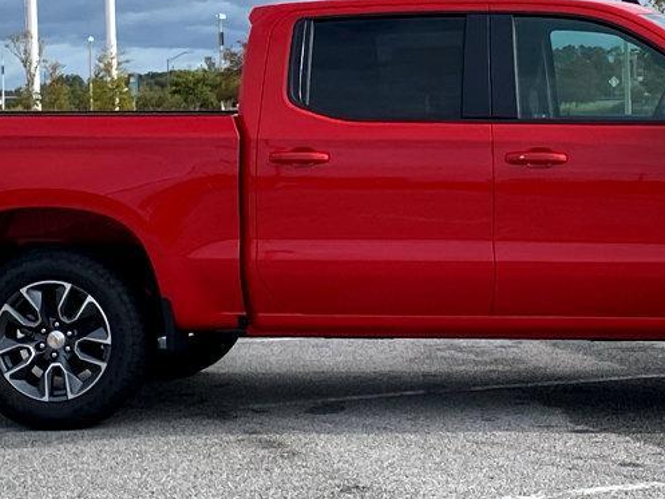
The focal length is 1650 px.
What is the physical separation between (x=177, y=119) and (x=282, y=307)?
98cm

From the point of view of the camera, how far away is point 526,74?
741 centimetres

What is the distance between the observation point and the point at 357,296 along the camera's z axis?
7.43 metres

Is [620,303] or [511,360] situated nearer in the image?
[620,303]

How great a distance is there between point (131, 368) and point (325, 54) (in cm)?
169

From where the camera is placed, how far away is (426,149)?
288 inches

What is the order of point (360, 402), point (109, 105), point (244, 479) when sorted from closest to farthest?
point (244, 479) → point (360, 402) → point (109, 105)

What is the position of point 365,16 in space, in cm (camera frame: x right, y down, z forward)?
(16, -108, 766)

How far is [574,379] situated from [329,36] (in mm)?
2463

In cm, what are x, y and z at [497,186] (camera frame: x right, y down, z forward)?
(73, -28, 724)

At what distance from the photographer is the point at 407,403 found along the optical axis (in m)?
8.25

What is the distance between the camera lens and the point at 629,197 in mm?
7137

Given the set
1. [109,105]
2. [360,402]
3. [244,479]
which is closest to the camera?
[244,479]

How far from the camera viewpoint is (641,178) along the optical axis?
713 cm

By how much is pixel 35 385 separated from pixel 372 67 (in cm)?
213

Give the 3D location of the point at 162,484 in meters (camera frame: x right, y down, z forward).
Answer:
(-0.66, 0.92, 6.51)

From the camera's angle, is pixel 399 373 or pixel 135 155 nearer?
pixel 135 155

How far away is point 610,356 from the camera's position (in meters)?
9.71

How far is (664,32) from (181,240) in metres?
2.37

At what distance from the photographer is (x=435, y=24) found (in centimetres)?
758

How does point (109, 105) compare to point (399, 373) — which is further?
point (109, 105)

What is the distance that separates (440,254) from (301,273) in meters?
0.64

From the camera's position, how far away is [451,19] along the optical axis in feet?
24.8
